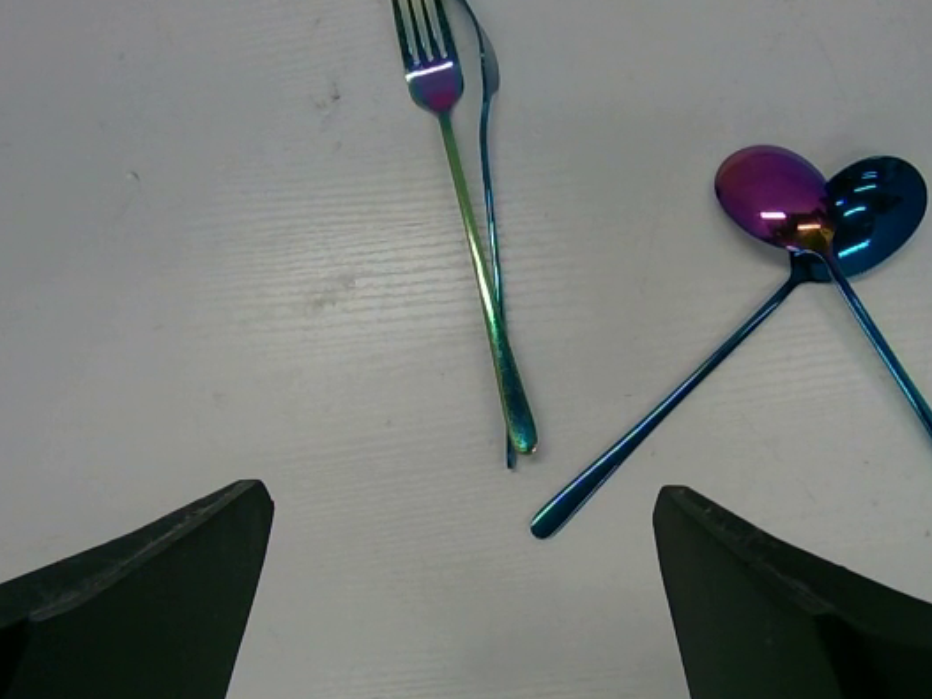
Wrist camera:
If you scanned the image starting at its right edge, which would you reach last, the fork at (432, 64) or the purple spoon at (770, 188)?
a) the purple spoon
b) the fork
b
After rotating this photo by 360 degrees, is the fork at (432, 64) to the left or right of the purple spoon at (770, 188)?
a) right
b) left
b
